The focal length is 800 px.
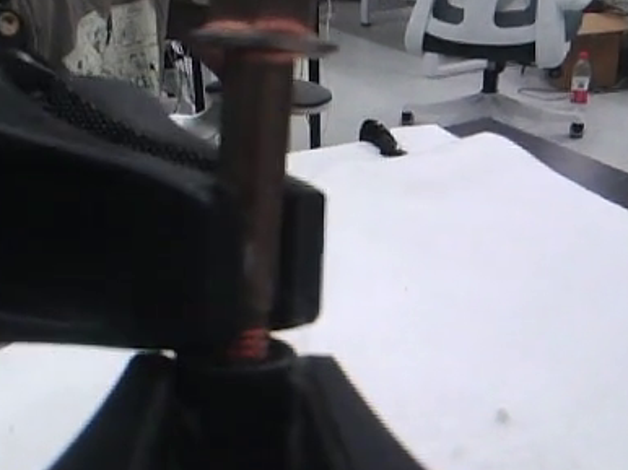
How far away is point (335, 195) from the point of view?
0.68 m

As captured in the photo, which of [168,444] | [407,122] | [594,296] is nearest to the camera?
[168,444]

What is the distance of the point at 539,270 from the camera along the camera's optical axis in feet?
1.84

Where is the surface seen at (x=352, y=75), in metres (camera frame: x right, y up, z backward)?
(0.160, 0.669, -3.346)

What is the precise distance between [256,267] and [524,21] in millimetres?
2402

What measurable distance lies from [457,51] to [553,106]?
2.227 feet

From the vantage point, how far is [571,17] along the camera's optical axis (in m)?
2.38

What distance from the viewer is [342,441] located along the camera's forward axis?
9.2 centimetres

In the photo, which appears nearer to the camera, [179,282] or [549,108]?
[179,282]

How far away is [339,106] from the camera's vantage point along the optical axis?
9.760 feet

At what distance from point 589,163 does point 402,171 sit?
16.3 centimetres

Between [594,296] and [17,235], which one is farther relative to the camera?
[594,296]

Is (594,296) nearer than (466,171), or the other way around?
(594,296)

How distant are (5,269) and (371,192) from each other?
567mm

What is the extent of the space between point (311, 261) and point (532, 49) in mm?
2400

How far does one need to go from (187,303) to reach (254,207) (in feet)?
0.05

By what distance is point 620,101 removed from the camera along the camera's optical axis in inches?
119.55

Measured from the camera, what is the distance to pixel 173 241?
0.10 meters

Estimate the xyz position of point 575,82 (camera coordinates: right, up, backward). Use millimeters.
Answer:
(946, 561, -3012)

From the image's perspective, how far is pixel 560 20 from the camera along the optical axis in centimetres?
234.1

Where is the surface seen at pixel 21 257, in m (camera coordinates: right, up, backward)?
(-0.046, -0.004, -0.122)

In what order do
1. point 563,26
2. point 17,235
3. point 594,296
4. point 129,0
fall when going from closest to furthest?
point 17,235 < point 594,296 < point 129,0 < point 563,26

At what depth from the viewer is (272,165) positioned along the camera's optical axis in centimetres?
10.5
